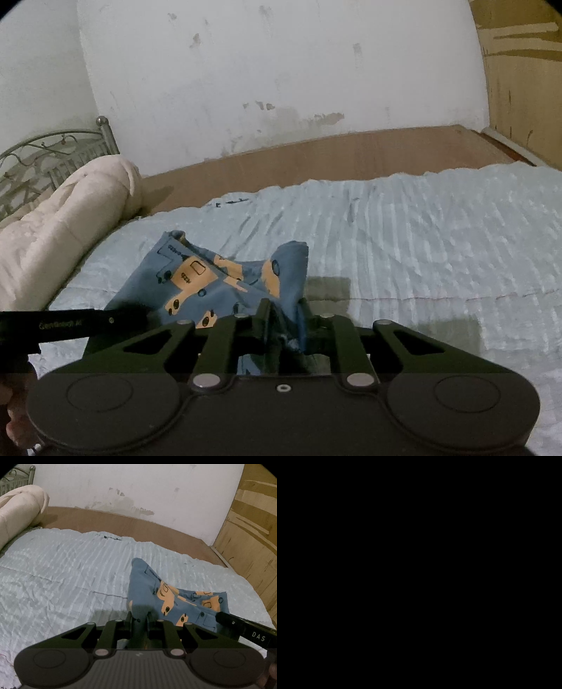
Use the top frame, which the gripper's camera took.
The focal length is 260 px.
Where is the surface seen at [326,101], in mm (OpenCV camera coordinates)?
(186, -646, 1075)

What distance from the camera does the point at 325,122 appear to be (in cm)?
114.0

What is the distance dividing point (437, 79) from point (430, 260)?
1.088 meters

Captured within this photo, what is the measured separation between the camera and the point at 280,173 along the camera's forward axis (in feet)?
2.764

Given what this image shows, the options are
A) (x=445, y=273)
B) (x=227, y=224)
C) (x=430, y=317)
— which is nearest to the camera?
(x=430, y=317)

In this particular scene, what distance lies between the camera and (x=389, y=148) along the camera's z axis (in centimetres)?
80.5

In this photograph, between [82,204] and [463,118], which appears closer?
[82,204]

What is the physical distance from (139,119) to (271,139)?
92.8cm

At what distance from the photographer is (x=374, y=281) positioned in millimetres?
250

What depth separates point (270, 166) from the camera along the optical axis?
36.73 inches

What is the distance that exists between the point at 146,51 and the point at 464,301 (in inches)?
69.68

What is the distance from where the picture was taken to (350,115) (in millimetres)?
1085

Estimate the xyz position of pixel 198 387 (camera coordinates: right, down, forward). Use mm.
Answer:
(-20, 34, 51)

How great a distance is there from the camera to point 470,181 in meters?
0.357

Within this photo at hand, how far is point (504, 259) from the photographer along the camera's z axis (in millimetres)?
211

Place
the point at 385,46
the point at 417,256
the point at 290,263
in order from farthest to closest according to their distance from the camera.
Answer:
the point at 385,46 → the point at 417,256 → the point at 290,263

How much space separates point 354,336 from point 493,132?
1204 millimetres

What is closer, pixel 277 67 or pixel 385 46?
pixel 385 46

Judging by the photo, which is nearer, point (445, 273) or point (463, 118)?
point (445, 273)

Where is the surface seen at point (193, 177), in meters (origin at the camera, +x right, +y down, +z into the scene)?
(-0.427, -0.296, 1.140)

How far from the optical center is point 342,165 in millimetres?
754

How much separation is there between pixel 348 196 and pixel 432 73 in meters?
0.974

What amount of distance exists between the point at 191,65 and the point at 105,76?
78.2 cm
